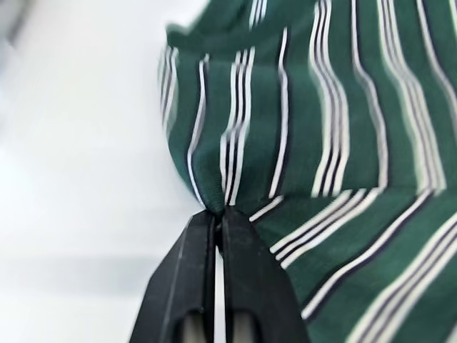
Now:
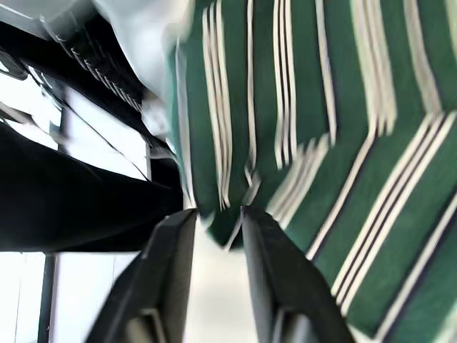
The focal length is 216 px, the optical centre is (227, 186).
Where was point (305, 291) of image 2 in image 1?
on the gripper
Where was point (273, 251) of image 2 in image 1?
on the gripper
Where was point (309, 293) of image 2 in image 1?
on the gripper
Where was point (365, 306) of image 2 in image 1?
out of view
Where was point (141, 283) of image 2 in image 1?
on the gripper
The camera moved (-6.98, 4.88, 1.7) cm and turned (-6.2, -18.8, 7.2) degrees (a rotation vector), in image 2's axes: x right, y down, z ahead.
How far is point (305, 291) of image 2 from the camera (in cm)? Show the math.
In image 1: it moves with the camera, so can't triangulate
Estimated depth ≈ 5.6 cm
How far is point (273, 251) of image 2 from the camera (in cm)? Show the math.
In image 1: it moves with the camera, so can't triangulate
Estimated depth ≈ 6.5 cm
